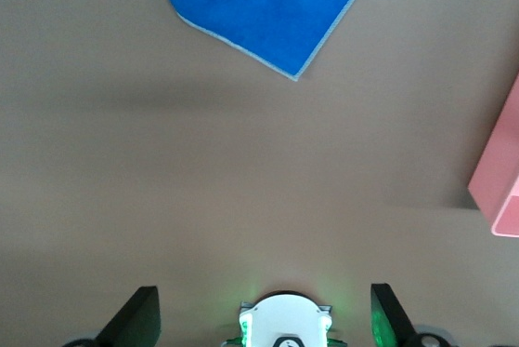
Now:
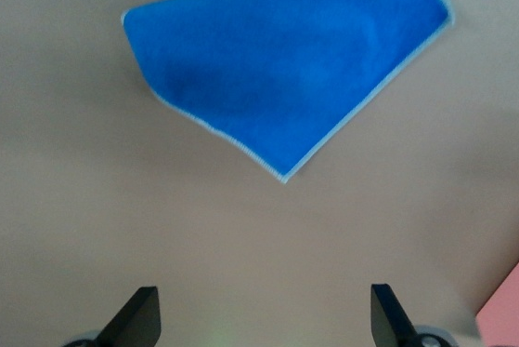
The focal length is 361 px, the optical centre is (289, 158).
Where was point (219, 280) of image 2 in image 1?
[249, 189]
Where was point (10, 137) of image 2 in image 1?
[62, 79]
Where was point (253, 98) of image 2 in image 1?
[262, 11]
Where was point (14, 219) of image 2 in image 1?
[68, 159]
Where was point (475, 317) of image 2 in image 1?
[467, 189]
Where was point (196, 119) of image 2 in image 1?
[217, 37]
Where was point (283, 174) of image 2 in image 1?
[293, 74]
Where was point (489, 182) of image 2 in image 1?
[458, 59]
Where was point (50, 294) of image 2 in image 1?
[103, 230]
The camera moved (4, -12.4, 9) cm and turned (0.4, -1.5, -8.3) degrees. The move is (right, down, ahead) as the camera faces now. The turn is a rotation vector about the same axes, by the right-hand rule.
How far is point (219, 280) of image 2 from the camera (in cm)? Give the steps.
Match in image 1: (249, 189)
Lens distortion: small
Corrected for the turn = (249, 189) rotated by (-0.4, 1.5, 8.3) degrees = (254, 186)
Parallax in y = 186 − 280 = -94 px
Pixels from centre = 186 − 158 = 28 px
Depth = (focal length × move down − pixels from centre × move ahead) / parallax = (361 × (-12.4) − 28 × 9) / (-94) = (-4476.4 − 252) / (-94) = -4728.4 / (-94) = 50.3 cm
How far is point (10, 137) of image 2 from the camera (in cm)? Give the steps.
Match in image 1: (62, 79)
Lens distortion: small
Corrected for the turn = (62, 79) rotated by (-0.4, 1.5, 8.3) degrees = (89, 52)
Parallax in y = 52 − 137 = -85 px
Pixels from centre = 52 − 158 = -106 px
Depth = (focal length × move down − pixels from centre × move ahead) / parallax = (361 × (-12.4) − (-106) × 9) / (-85) = (-4476.4 − (-954)) / (-85) = -3522.4 / (-85) = 41.4 cm
